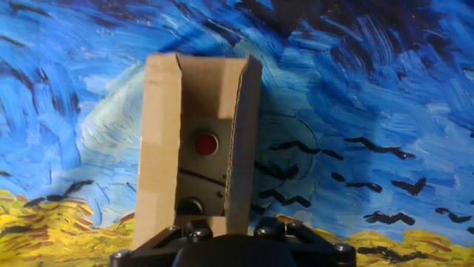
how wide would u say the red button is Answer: 2.4 cm
